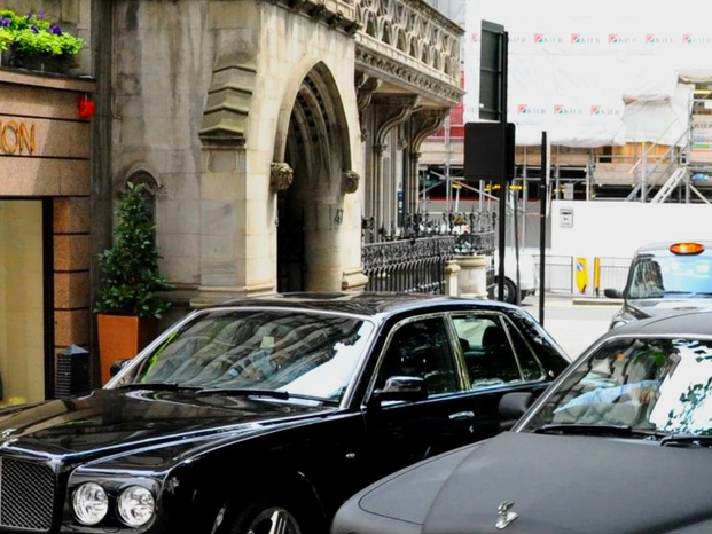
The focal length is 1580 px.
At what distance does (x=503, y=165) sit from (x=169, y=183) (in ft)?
10.3

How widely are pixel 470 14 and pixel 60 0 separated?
109ft

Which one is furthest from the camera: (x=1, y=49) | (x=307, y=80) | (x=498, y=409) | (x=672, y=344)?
(x=307, y=80)

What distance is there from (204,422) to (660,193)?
1460 inches

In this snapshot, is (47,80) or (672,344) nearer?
(672,344)

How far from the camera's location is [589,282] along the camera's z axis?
41269 millimetres

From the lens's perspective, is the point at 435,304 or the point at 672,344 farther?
the point at 435,304

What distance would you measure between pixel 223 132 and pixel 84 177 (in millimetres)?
1337

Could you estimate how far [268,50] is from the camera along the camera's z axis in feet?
50.0

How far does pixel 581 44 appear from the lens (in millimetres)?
45211

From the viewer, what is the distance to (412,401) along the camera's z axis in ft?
27.2

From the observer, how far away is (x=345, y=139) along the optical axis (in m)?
18.2

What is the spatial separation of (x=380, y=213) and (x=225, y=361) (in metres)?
19.1

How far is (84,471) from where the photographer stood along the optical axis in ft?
22.8

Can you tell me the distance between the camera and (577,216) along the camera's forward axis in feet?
139

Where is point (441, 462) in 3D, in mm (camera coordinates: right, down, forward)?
(350, 798, 6412)

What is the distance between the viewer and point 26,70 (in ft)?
46.1

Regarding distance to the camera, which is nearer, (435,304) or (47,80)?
(435,304)

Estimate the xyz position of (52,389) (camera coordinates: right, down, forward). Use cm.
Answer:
(-274, 111, 1461)

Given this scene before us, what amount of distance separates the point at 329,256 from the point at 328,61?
2.35m

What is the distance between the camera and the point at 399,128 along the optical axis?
29.4 metres

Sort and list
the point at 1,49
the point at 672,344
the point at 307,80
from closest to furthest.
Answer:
the point at 672,344 < the point at 1,49 < the point at 307,80

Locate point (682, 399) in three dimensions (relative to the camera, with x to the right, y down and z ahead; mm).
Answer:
(1359, 551, 6468)
